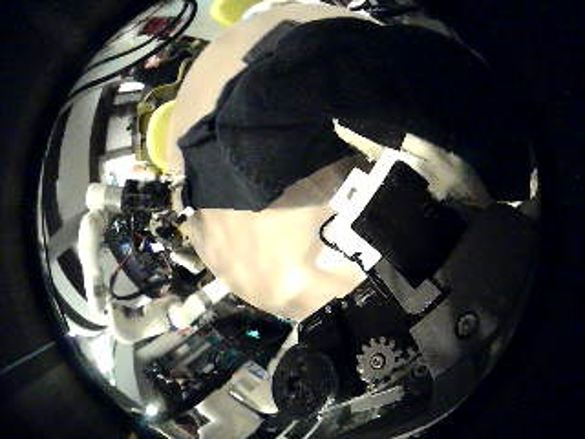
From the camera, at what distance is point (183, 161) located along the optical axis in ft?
1.313

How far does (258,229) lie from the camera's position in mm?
284

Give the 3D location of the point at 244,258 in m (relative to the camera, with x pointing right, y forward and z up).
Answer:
(-0.118, 0.351, -0.115)

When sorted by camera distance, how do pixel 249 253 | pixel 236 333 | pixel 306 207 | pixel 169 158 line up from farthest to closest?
1. pixel 169 158
2. pixel 236 333
3. pixel 249 253
4. pixel 306 207

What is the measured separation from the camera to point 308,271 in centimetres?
24.7

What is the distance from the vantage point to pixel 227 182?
0.882 ft

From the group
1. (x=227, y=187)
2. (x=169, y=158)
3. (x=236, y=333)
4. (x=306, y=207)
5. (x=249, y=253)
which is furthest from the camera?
(x=169, y=158)

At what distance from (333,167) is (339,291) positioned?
21.2 cm

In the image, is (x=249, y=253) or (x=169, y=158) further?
(x=169, y=158)

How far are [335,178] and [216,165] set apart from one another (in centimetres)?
24.5

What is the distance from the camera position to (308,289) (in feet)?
0.860

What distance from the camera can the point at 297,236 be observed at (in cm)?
23.6

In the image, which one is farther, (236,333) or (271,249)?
(236,333)

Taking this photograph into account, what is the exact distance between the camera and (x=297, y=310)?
30.3 centimetres

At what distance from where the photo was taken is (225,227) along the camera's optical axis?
35.3 cm

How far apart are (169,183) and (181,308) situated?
501 millimetres

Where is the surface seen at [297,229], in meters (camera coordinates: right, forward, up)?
(0.015, 0.232, -0.023)

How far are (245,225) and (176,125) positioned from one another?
1.721 ft

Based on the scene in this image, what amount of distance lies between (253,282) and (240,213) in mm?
209

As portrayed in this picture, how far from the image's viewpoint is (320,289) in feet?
0.802

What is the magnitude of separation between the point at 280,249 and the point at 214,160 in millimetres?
237

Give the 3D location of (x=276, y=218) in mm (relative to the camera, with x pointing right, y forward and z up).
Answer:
(-20, 248, -5)

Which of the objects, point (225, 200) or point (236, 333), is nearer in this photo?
point (225, 200)
